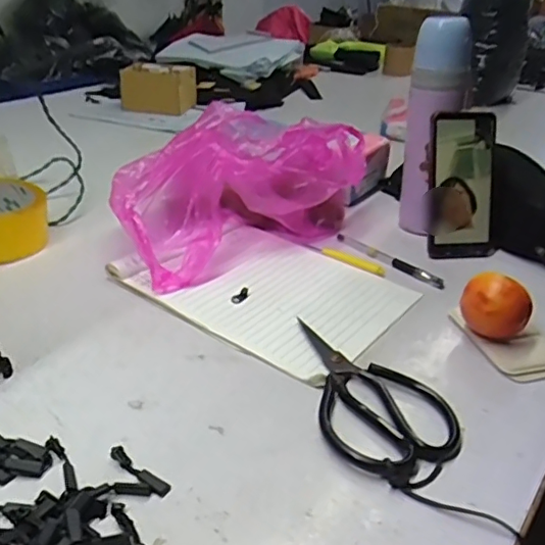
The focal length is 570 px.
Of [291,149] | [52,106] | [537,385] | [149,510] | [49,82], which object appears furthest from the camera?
[49,82]

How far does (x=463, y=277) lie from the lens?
2.067 feet

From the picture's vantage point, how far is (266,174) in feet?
2.030

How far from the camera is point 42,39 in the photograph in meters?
2.335

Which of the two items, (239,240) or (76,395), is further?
(239,240)

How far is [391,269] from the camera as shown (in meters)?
0.628

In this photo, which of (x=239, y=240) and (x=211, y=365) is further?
(x=239, y=240)

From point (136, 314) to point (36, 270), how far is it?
14.7 centimetres

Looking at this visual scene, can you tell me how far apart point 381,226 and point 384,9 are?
4.324 ft

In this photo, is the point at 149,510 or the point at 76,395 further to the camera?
the point at 76,395

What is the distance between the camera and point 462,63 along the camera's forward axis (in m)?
0.625

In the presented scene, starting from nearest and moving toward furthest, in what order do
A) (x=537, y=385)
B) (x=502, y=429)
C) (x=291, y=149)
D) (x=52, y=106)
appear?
(x=502, y=429)
(x=537, y=385)
(x=291, y=149)
(x=52, y=106)

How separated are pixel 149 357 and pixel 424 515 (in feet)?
0.846

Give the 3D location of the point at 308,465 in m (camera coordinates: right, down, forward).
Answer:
(0.025, 0.135, 0.396)

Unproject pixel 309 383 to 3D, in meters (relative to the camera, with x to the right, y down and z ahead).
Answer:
(0.031, 0.091, 0.466)

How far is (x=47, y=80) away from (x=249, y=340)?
6.918 ft

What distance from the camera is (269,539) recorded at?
0.346 m

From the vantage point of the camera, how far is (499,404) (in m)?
0.453

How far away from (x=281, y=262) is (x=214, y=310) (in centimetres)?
12.4

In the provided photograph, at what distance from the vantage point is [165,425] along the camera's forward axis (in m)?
0.427

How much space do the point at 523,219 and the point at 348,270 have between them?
8.47 inches

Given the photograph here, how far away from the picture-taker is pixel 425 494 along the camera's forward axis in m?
0.372

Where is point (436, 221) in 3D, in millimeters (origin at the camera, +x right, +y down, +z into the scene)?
(185, -57, 643)
